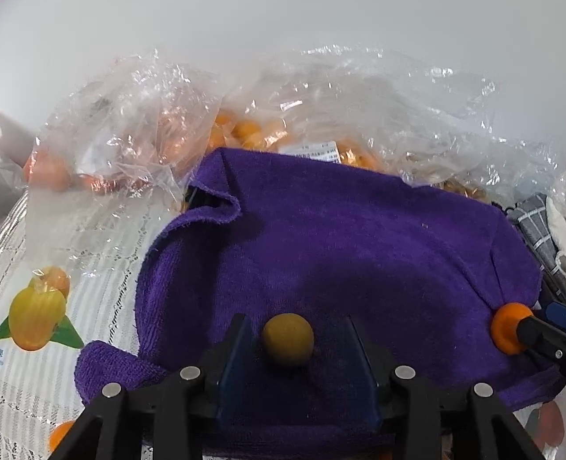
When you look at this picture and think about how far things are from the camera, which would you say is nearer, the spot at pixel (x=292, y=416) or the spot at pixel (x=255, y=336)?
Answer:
the spot at pixel (x=292, y=416)
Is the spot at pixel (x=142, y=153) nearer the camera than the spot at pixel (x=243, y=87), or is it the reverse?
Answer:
the spot at pixel (x=142, y=153)
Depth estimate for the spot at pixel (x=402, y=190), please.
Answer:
0.235 metres
